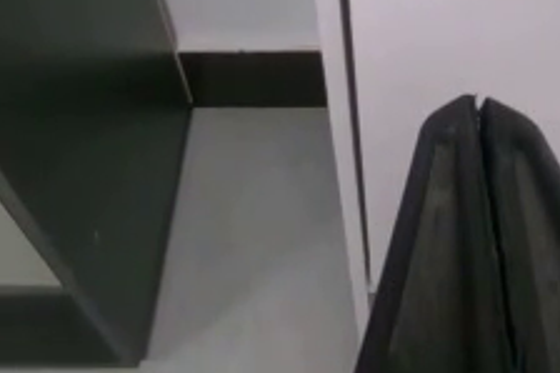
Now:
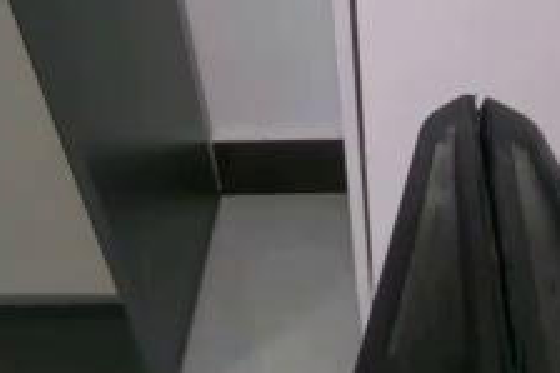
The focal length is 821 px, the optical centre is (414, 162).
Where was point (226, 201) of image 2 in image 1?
[199, 115]
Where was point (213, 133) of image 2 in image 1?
[178, 43]
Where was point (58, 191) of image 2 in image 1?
out of view
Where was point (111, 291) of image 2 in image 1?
[56, 277]
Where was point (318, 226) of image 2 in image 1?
[307, 149]
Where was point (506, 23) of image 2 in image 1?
out of view
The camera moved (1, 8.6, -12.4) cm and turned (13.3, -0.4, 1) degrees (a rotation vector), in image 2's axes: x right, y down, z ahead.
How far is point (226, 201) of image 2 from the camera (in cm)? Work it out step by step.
Same point in image 1: (199, 115)
Lens distortion: small
Corrected for the turn = (199, 115) rotated by (-13.3, 0.4, -1) degrees = (203, 311)
Shift in y = 311 - 201 = 110 px
Pixels from centre = 311 - 162 = 149 px
Depth = (focal length · move down - pixels from centre · move ahead) / shift = (821 · 8.6 - 149 · (-12.4)) / 110 = (7060.6 - (-1847.6)) / 110 = 8908.2 / 110 = 81.0 cm
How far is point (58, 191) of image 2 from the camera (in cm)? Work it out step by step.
Same point in image 1: out of view, so can't triangulate
Depth ≈ 50.3 cm
